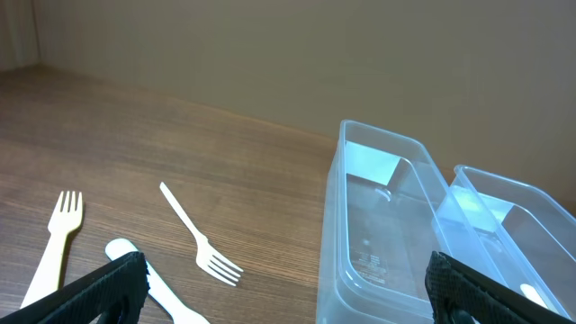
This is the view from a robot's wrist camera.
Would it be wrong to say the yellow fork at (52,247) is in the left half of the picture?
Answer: No
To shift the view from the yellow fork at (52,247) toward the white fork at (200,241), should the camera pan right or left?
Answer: Right
